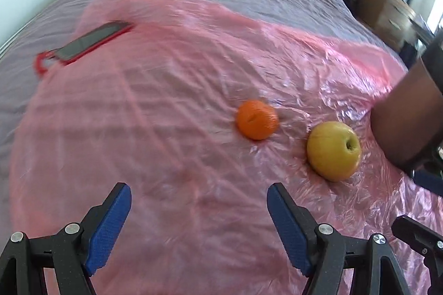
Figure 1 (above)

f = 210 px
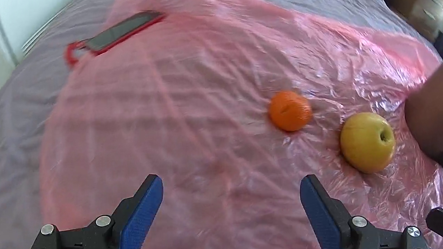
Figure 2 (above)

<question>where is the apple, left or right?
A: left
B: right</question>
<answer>B</answer>
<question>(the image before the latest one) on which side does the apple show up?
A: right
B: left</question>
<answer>A</answer>
